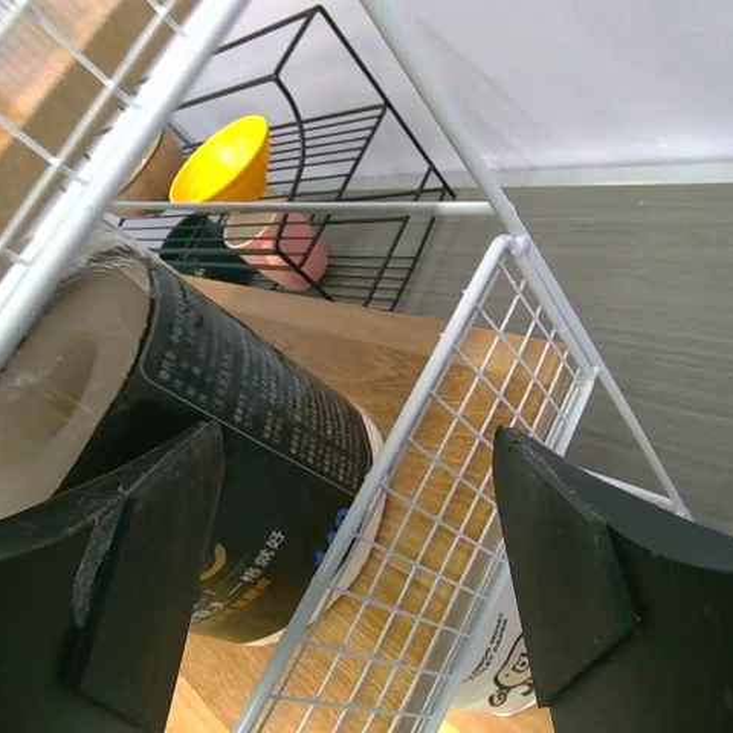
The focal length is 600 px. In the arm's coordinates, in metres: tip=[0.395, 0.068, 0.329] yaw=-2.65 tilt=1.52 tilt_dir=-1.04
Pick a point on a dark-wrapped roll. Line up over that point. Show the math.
Dark-wrapped roll: pixel (248, 443)
Where the gripper would land: (352, 437)
Error right in the picture ≈ -0.021 m
Error up in the picture ≈ -0.003 m
Picture right, in the arm's axes = (cos(yaw), sin(yaw)) = (cos(-2.65), sin(-2.65)) = (-0.882, -0.472)
Picture up, in the arm's axes = (-sin(yaw), cos(yaw)) = (0.472, -0.882)
Move = error right × picture right + error up × picture up = -0.021 × (-0.882, -0.472) + (-0.003) × (0.472, -0.882) = (0.017, 0.013) m
Goal = tip + move = (0.395, 0.068) + (0.017, 0.013) = (0.412, 0.081) m
Length of the move = √(0.017² + 0.013²) = 0.021 m
Already lined up (within 0.02 m)? 0.021 ≥ 0.02, so no
